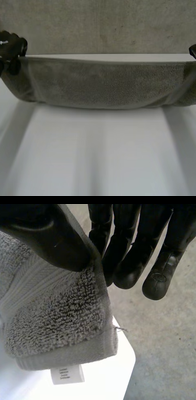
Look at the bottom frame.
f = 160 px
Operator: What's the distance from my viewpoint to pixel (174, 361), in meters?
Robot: About 0.69 meters.
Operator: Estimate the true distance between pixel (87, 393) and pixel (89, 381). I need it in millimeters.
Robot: About 33 millimeters.
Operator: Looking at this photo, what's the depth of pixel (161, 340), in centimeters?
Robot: About 69 centimeters.
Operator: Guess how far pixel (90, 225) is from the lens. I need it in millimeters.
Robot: About 685 millimeters.
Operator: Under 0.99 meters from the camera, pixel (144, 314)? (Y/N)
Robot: Y.
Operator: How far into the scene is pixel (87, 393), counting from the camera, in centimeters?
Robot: About 42 centimeters.
